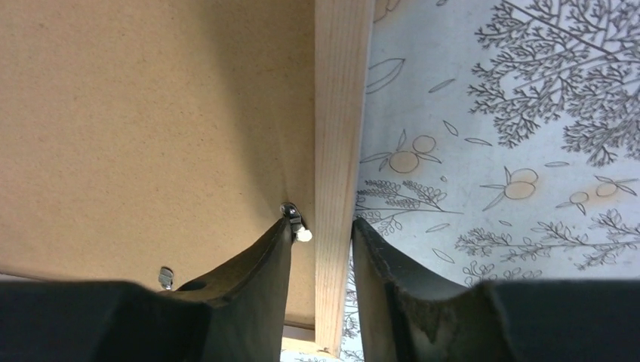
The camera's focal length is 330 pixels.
1. gripper to the backing board at pixel x=151, y=113: go left or go right? Format: JSON
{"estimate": "left"}
2. Is the small metal clip at pixel x=296, y=222 within 0.86in of the gripper's line of approach? Format: JSON
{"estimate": true}
3. Estimate how much forward motion is left before the fingertips come level with the backing board at pixel x=151, y=113. I need it in inches. Format: JSON
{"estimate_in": 0.9}
